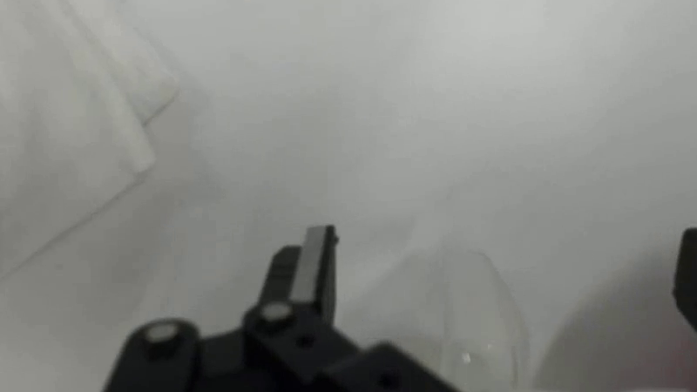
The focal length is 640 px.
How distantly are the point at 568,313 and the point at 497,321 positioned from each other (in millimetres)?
31

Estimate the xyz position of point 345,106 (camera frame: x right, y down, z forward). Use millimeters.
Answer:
(-1, -37, 264)

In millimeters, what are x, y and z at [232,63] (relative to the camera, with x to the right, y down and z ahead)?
(-48, -55, 264)

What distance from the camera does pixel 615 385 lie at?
0.28m

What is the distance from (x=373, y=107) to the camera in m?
0.26

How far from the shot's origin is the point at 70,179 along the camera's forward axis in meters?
0.27

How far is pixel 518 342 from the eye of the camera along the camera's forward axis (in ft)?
0.90

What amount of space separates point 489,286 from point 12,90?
0.693 feet

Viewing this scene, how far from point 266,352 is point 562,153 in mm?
188

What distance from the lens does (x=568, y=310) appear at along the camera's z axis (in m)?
0.27

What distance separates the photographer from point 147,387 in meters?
0.10

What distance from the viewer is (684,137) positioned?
25.6 cm

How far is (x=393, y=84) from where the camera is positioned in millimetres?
261

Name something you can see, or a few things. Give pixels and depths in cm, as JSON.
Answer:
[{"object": "jar", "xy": [486, 334], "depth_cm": 27.6}]
